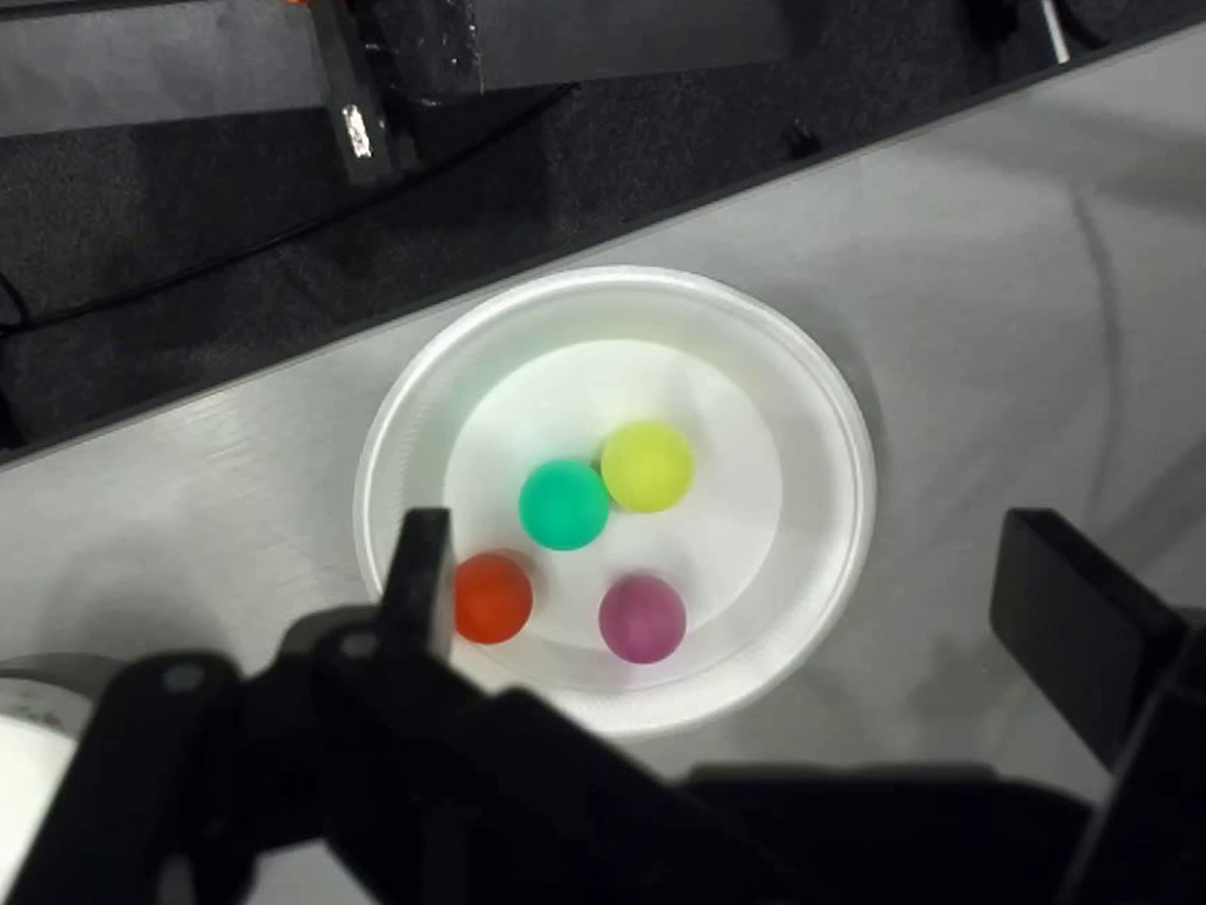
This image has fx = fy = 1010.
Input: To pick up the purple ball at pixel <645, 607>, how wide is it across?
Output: 1.5 inches.
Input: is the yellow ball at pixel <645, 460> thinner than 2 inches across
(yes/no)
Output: Yes.
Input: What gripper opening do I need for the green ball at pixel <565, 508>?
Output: 1.5 inches.
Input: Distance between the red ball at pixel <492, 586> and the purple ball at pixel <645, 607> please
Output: 2.6 inches.
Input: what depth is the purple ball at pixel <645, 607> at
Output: 17.3 inches.
